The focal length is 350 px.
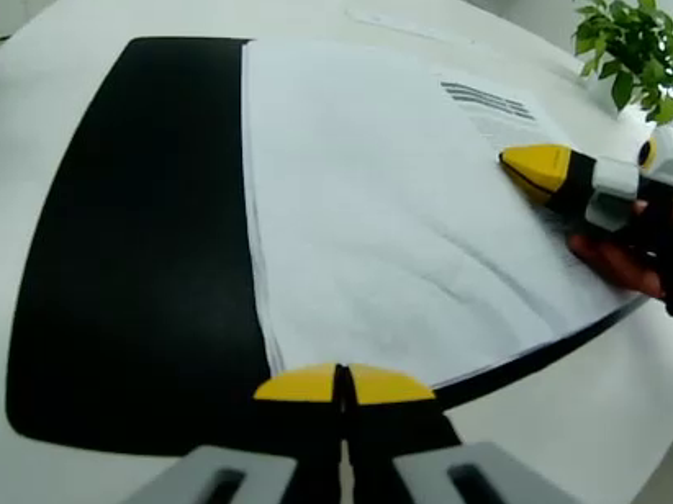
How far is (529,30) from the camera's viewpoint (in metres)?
2.128

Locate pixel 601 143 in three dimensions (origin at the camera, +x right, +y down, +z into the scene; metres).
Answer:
(0.426, -0.158, 0.411)

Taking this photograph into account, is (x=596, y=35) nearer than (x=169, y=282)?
No

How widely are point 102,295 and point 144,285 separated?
0.020 metres

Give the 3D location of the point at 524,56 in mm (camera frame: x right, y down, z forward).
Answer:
(428, -425, 598)

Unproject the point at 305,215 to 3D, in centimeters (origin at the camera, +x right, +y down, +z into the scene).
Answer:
(-1.5, -1.8, 16.7)

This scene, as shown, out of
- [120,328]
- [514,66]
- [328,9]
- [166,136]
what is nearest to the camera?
[120,328]

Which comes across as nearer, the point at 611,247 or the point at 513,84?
the point at 611,247

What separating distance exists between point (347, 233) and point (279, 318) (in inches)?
2.19

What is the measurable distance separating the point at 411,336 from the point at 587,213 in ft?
0.477

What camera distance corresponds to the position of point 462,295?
0.160 m

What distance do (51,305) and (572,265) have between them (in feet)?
0.945

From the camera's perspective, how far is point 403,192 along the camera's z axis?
19.2 centimetres

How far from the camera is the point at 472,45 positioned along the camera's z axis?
19.05 inches

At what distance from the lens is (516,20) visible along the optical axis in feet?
7.226

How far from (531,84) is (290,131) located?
0.476 metres

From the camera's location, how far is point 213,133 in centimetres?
18.7

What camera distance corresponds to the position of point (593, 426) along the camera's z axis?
137 mm

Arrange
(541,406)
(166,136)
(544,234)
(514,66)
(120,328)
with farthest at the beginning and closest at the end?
(514,66) → (544,234) → (166,136) → (541,406) → (120,328)

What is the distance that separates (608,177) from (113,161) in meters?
0.288

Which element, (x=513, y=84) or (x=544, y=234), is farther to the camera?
(x=513, y=84)

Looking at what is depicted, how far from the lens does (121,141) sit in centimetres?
16.4

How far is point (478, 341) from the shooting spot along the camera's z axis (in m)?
0.147
